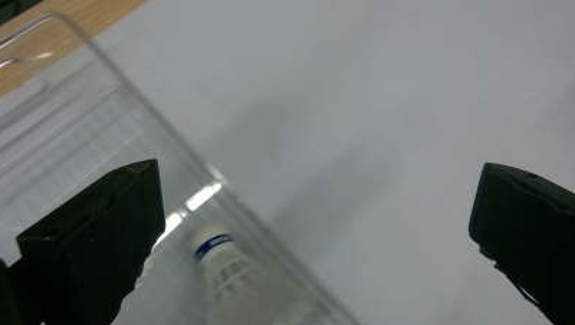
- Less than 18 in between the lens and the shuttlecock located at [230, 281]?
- yep
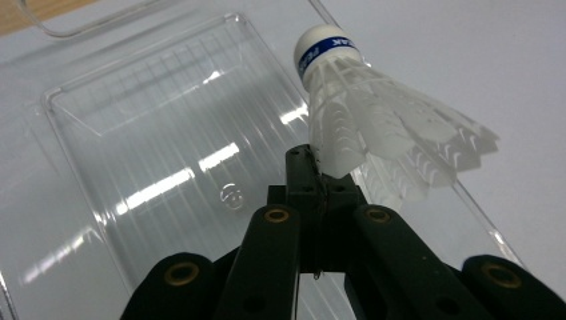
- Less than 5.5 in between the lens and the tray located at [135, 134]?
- nope
